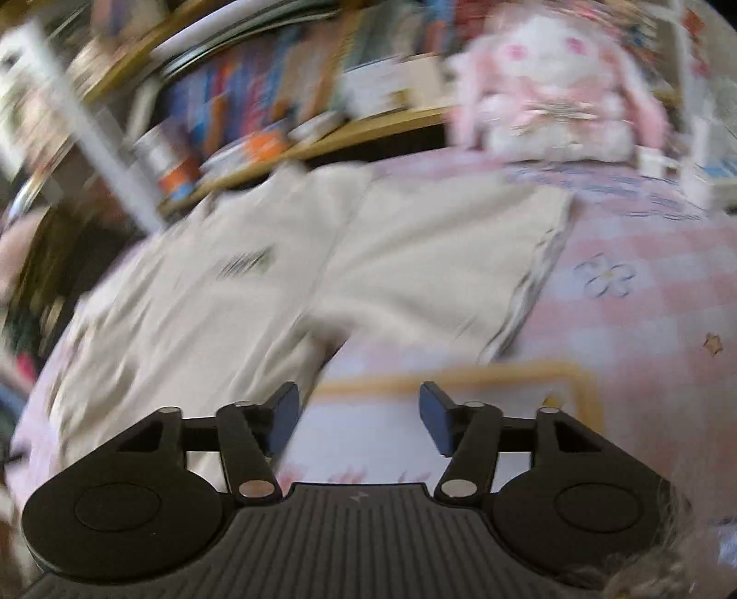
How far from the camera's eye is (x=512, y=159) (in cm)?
30.1

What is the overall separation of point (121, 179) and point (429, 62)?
57.3 cm

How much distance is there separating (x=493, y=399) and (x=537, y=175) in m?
0.233

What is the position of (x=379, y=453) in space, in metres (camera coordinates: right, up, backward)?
(0.013, -0.079, -0.175)

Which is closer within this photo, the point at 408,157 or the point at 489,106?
the point at 489,106

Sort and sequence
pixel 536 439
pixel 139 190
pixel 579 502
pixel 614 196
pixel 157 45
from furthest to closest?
pixel 139 190 > pixel 157 45 > pixel 614 196 > pixel 536 439 > pixel 579 502

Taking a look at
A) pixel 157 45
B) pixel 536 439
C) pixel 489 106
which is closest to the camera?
pixel 536 439

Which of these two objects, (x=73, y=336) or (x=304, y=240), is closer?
(x=304, y=240)

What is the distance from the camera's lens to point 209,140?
1.728 ft

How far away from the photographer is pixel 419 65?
35.4 centimetres

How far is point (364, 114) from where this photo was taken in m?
0.436

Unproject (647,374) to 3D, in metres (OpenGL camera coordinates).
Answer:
(0.160, -0.037, -0.136)

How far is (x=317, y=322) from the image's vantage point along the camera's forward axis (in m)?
0.244

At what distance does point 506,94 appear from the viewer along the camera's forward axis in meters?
0.265

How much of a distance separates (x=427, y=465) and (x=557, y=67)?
335mm

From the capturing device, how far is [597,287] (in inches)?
7.28

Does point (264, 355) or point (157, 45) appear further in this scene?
point (157, 45)

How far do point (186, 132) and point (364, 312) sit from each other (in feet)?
1.737

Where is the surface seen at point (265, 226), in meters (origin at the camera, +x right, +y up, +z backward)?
(-0.111, 0.098, -0.401)

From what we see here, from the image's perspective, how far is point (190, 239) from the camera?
0.486 metres

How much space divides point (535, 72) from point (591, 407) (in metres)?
0.285

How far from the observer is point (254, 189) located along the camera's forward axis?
481 millimetres

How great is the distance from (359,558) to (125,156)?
73.0 centimetres
